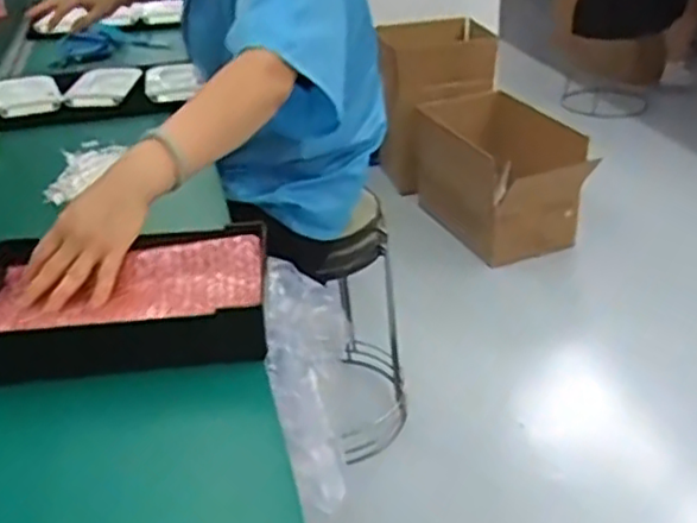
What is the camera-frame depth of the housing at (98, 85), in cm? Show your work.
Edges: (63, 101), (142, 72)
Real size parallel to the image plane ≈ 13.7 cm
Apparent size = √((142 - 63)² + (101 - 72)²) = 84 px
Focal length ≈ 770 px
Distance = focal length · real size / apparent size = 770 · 13.7 / 84 = 125.6 cm
